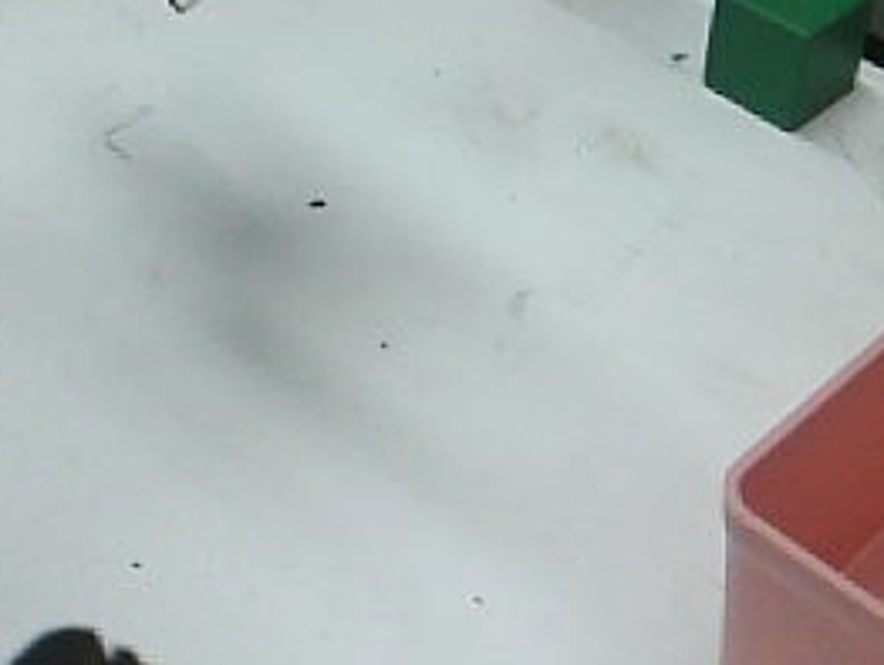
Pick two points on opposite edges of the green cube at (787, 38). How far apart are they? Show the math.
Actual size ≈ 6.7 cm
Endpoints: (716, 3), (855, 72)
Size in pixels = √((855 − 716)² + (72 − 3)²) = 155 px
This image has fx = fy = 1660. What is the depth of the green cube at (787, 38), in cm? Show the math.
Distance from the camera = focal length × actual size ÷ size in pixels = 1660 × 6.7 ÷ 155 = 71.8 cm
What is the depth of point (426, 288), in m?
0.619
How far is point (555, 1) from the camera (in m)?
0.758
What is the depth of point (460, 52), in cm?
72.7
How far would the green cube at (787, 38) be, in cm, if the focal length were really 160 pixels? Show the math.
Distance from the camera = focal length × actual size ÷ size in pixels = 160 × 6.7 ÷ 155 = 6.9 cm
